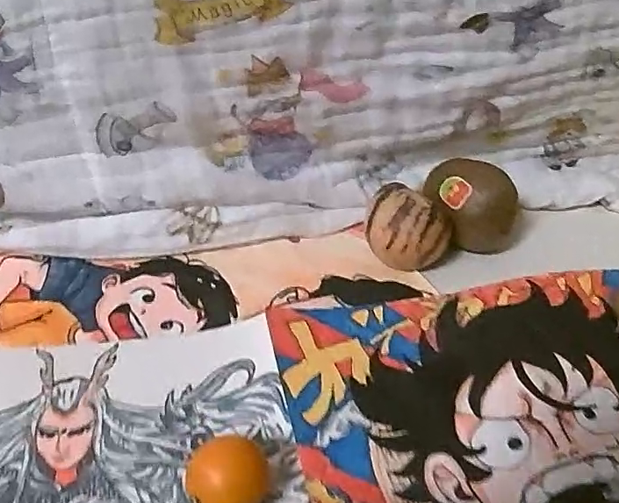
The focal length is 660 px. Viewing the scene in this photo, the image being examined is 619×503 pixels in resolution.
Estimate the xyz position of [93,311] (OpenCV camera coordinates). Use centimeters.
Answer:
(-12.3, 3.0, 35.4)

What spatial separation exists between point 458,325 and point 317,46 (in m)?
0.18

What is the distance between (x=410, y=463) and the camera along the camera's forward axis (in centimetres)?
27.7

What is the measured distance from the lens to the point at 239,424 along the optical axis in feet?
0.98

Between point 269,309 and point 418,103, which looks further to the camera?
point 418,103

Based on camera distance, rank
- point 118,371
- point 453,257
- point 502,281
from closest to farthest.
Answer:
point 118,371
point 502,281
point 453,257

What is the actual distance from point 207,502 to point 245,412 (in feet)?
0.21

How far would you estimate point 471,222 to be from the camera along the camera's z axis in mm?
387

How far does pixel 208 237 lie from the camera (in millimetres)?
392

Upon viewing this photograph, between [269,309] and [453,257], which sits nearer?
[269,309]

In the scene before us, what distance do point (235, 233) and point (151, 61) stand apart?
11.9 cm

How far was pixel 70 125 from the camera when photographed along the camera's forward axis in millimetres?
347

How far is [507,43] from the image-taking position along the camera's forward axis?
1.260ft

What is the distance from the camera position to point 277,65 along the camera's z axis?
0.36 m

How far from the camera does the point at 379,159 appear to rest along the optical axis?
1.358 feet

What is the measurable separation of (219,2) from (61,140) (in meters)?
0.12

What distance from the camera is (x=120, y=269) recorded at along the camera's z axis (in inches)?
14.97

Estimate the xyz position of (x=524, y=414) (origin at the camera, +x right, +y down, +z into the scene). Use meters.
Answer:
(0.104, 0.077, 0.295)

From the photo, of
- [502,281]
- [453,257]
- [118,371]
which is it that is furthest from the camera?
[453,257]

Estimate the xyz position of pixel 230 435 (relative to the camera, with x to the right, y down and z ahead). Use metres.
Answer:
(-0.033, 0.074, 0.257)

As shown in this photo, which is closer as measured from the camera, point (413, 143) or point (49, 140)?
point (49, 140)

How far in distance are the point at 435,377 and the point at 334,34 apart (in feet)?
0.65

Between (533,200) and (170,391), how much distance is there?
0.29 meters
